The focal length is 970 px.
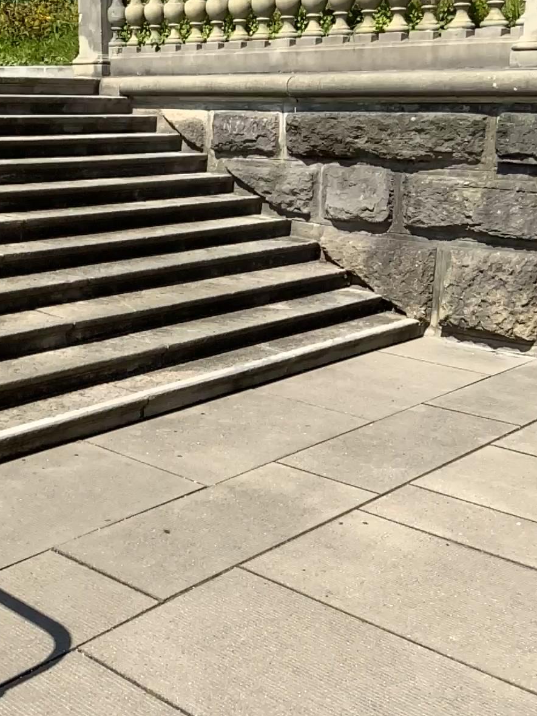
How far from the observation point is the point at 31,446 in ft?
15.1

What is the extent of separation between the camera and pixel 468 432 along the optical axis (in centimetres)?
485

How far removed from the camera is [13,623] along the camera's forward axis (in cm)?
298

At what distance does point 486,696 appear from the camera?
270 centimetres

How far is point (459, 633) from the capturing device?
3.03 metres

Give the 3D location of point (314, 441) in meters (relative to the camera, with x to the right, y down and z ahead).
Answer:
(0.22, 0.41, 4.74)

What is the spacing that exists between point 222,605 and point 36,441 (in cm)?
182

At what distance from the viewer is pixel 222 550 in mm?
3543

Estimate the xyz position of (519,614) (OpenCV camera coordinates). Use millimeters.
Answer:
(803, 828, 3159)

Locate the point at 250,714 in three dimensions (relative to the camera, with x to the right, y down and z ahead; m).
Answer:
(-0.05, 0.96, 2.57)

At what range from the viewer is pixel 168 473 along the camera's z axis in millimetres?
4281

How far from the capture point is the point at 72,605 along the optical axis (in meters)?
3.10

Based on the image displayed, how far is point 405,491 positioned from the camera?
13.6 feet

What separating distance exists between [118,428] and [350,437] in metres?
1.16
